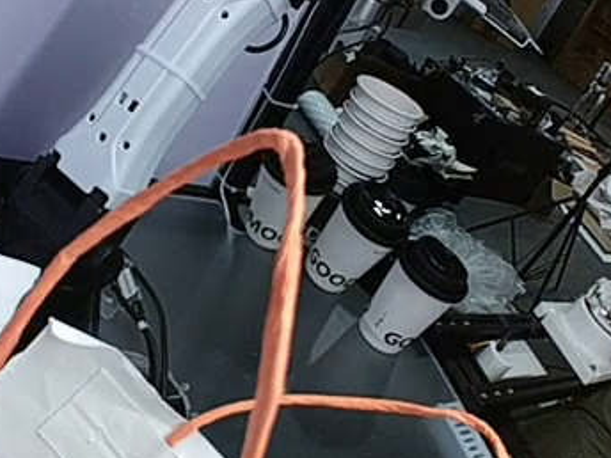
**How far does the camera sit from the surface at [535, 370]? [cm]**
80.1

**In this picture, how far from the camera is the surface at [198, 238]? [cm]**
67.6

**depth from camera for the surface at [9, 18]
[cm]**
51.0

**need distance the surface at [578, 375] to the surface at [338, 375]
[cm]**
44.2

